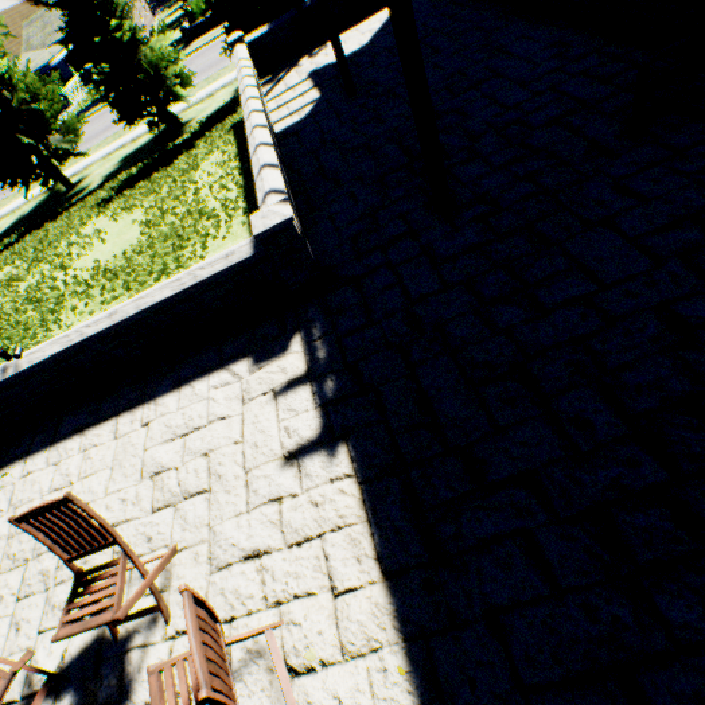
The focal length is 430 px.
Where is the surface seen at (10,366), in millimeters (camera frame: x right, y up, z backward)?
(-4116, -177, -4910)

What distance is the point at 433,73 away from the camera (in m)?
7.80

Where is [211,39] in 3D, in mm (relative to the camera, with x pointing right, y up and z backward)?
(-8912, 19471, -27920)

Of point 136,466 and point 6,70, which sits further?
point 6,70

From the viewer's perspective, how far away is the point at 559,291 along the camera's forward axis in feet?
12.7

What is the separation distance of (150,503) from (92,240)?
832cm

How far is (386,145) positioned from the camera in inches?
266

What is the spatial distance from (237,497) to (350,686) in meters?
1.70

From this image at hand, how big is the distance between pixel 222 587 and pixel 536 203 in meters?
4.66

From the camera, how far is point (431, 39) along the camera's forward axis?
886 cm

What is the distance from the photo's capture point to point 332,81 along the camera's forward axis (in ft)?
31.3

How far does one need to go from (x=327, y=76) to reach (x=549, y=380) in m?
9.30

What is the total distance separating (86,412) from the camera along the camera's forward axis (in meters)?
5.20

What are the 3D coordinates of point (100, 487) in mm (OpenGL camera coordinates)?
(-2655, -1426, -4268)

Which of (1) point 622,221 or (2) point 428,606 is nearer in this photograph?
(2) point 428,606

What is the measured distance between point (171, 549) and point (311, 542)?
126 centimetres

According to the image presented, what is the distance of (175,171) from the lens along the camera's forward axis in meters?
11.2

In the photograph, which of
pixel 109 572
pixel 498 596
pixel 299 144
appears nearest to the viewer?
pixel 498 596

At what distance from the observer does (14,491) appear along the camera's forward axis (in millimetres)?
4718

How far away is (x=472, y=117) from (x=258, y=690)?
6.93 m

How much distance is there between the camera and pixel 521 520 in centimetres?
277

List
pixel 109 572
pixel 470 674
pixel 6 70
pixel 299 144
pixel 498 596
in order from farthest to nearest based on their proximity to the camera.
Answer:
pixel 6 70 > pixel 299 144 > pixel 109 572 > pixel 498 596 > pixel 470 674

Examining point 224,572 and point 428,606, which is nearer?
point 428,606
